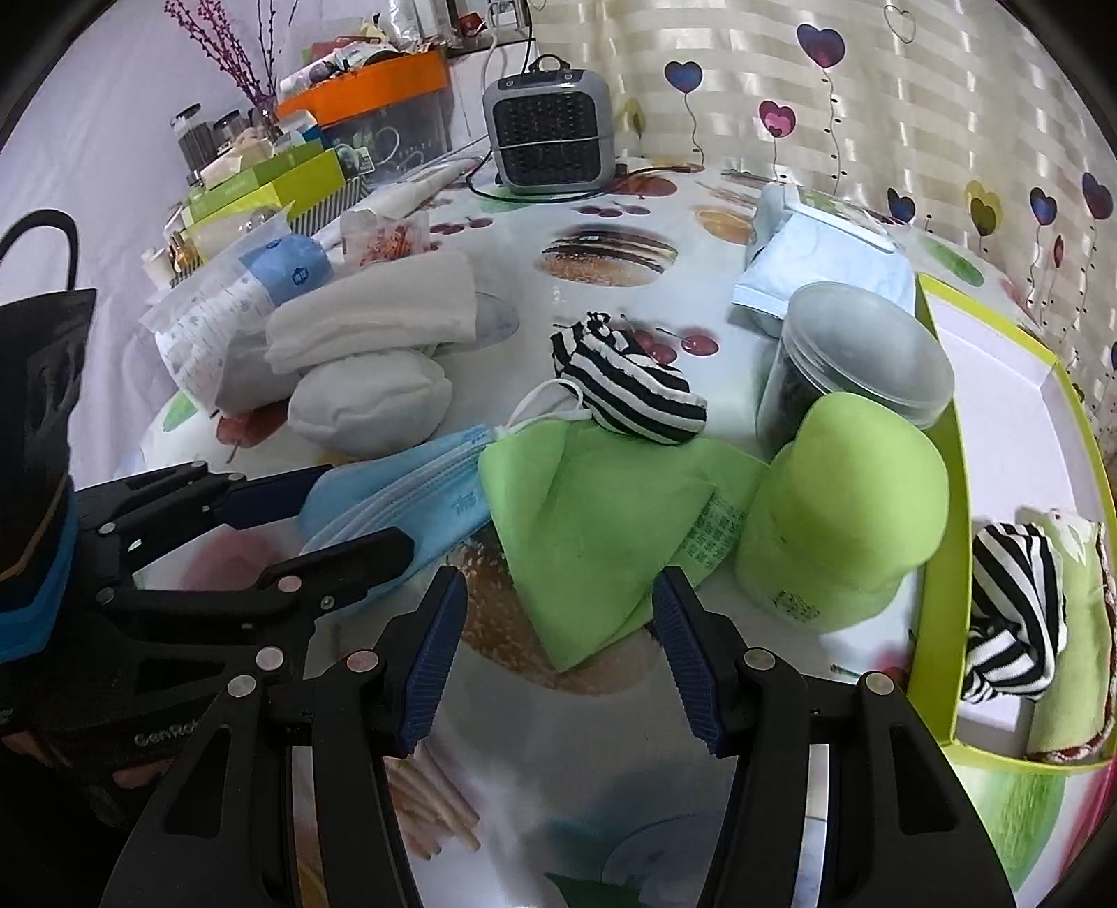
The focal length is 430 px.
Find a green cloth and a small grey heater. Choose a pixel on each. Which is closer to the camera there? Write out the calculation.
Green cloth: at (591, 508), depth ≈ 14.6 cm
Small grey heater: at (549, 121), depth ≈ 29.5 cm
Depths: 14.6 < 29.5
Closer to the camera: green cloth
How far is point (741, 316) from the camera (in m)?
0.217
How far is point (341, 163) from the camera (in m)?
0.510
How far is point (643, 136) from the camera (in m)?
0.445
